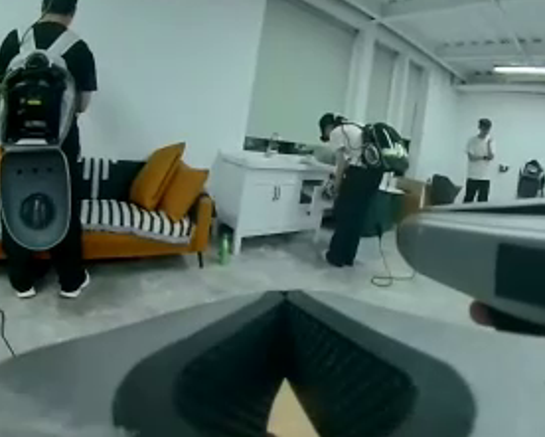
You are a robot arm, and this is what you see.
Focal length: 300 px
Query: Tell me the distance between the camera and pixel <506, 36>.
Result: Estimated at 289 centimeters.
Query: Report the point-to-point distance between pixel <506, 36> and pixel <170, 68>.
Result: Somewhere around 427 centimeters.
Query: When you look at this picture and think about how far things are from the camera, which would you say is nearer, pixel <516, 101> or pixel <170, 68>?
Result: Pixel <170, 68>.
Query: Find the depth of pixel <137, 97>.
Result: 204 centimeters from the camera.
Query: Let me know whether pixel <362, 62> is farther from the camera than 200 centimeters.
Result: Yep
Query: Check if pixel <190, 89> is closer to camera than pixel <397, 22>.
Result: Yep
